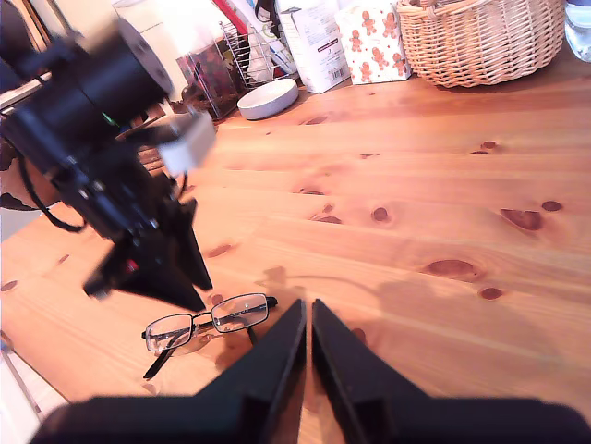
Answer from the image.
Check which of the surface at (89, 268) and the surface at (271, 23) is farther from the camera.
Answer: the surface at (271, 23)
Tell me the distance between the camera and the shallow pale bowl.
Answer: 34.4 inches
